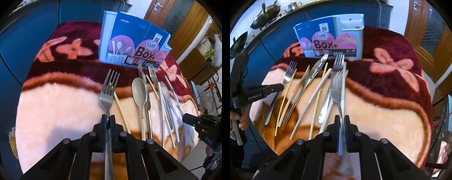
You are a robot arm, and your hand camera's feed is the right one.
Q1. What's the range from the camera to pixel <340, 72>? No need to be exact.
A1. 19 cm.

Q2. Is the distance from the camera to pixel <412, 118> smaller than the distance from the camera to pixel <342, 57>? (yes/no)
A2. Yes.

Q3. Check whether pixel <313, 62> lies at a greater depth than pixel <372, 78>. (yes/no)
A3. Yes.

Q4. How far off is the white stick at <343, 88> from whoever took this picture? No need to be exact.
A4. 16 cm.

